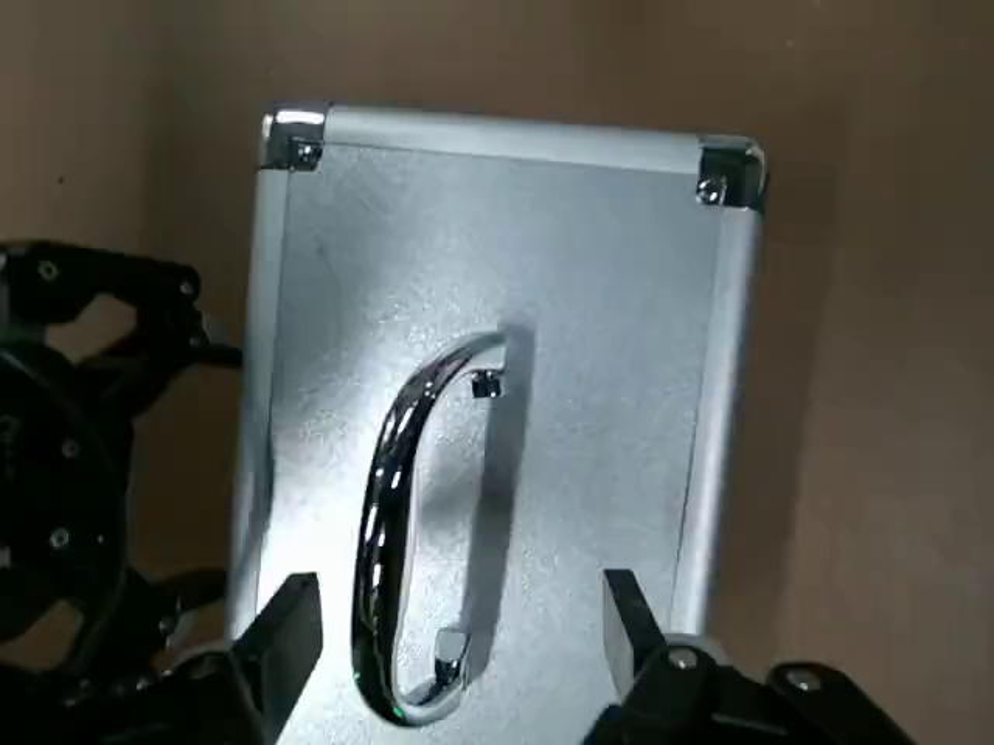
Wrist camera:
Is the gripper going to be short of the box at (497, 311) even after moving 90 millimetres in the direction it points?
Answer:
No
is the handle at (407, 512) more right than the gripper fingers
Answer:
No
